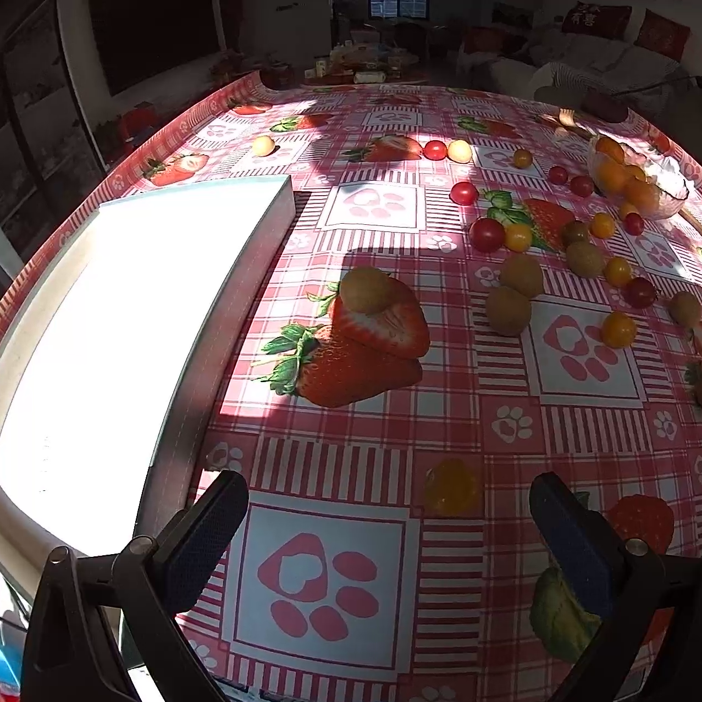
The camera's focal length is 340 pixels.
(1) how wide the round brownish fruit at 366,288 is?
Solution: About 26 mm.
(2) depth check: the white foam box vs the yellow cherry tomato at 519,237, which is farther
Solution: The yellow cherry tomato is farther.
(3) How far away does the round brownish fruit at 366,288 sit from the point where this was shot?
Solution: Approximately 159 mm.
